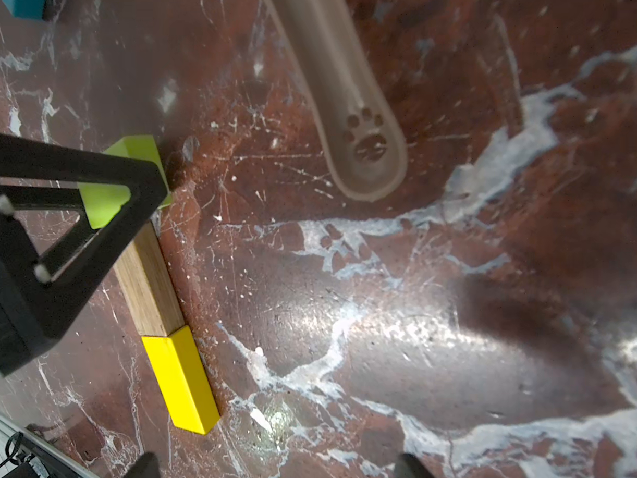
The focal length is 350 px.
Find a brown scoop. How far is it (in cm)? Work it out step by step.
Pixel: (319, 44)
Endpoints: (299, 80), (365, 54)
Size in the image = √((365 - 299)² + (80 - 54)²) = 71 px
Real size ≈ 1.9 cm
Depth = focal length · real size / size in the image = 350 · 1.9 / 71 = 9.4 cm
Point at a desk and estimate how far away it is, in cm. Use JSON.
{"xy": [517, 341], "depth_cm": 11.1}
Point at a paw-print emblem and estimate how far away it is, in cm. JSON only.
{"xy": [366, 139], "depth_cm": 10.4}
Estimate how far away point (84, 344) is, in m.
0.300
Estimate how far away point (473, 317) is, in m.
0.116
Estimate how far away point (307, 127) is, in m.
0.127
